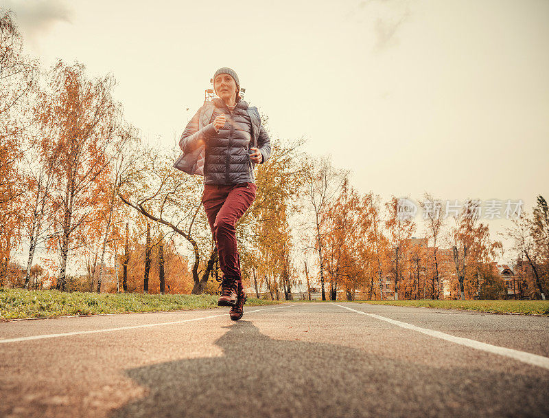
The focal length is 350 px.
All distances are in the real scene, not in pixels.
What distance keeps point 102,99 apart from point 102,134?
200cm

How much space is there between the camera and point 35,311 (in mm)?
5883

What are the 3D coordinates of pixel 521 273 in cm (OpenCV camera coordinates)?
(4351, 1140, 6169)

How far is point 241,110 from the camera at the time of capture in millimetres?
4789

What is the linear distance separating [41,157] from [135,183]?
5.87m

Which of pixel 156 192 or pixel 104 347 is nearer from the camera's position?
pixel 104 347

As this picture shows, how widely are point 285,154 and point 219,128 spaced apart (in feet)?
67.3

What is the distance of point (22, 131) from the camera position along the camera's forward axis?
16.9 meters

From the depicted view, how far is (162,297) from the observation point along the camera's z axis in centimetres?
1498

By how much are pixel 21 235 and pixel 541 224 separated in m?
52.0

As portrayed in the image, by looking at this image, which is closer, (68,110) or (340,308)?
(340,308)

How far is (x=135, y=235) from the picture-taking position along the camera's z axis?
81.5ft

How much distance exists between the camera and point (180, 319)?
475 centimetres

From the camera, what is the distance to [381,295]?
49.6 m

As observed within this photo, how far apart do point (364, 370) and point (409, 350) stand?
0.63m

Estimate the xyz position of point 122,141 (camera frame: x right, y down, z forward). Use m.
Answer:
(-11.15, -4.91, 25.73)

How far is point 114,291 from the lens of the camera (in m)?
37.9

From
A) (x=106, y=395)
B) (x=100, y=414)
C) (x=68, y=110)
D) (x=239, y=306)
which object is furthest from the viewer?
(x=68, y=110)

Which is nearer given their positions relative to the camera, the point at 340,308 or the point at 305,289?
the point at 340,308

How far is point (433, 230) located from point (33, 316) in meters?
46.3

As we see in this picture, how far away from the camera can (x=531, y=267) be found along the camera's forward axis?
51.9m

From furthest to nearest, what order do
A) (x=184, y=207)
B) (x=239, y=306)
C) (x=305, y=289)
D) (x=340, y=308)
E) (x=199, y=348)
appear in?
1. (x=305, y=289)
2. (x=184, y=207)
3. (x=340, y=308)
4. (x=239, y=306)
5. (x=199, y=348)

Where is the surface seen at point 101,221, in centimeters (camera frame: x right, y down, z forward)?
(-964, 67, 1952)
